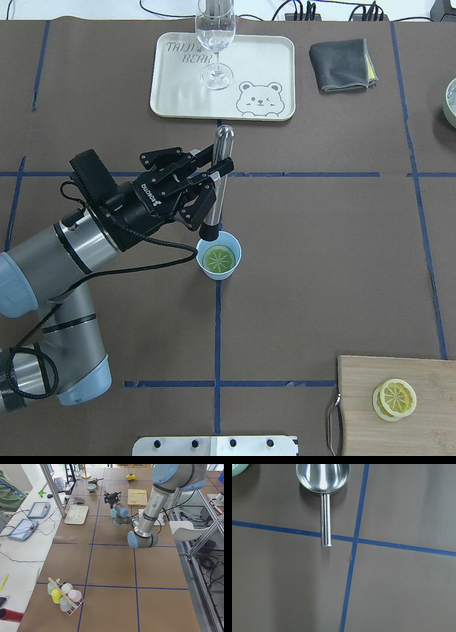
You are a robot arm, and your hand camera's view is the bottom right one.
depth to the metal scoop at <323, 478>: 0.316 meters
the spot at pixel <370, 572> ↔ the metal scoop at <323, 478> distance: 0.215 meters
the spot at pixel <311, 590> z distance from camera: 0.346 meters
depth reading for the spot at pixel <234, 617>: 0.342 meters
camera depth of the spot at pixel <422, 570>: 0.354 meters
